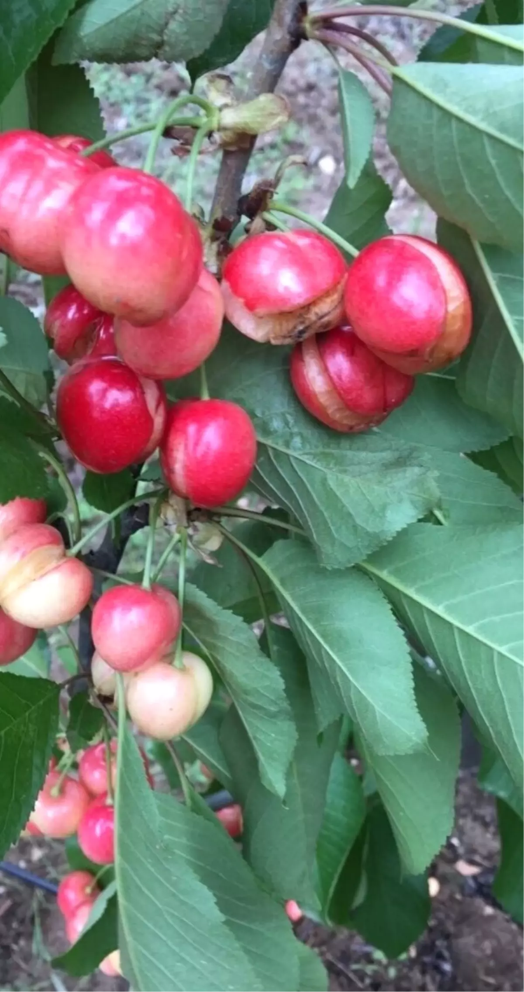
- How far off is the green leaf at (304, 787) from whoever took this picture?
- 294 mm
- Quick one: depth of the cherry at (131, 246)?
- 187 mm
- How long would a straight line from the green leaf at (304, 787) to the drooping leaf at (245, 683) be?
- 46 mm
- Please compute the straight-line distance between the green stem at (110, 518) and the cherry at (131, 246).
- 78 mm
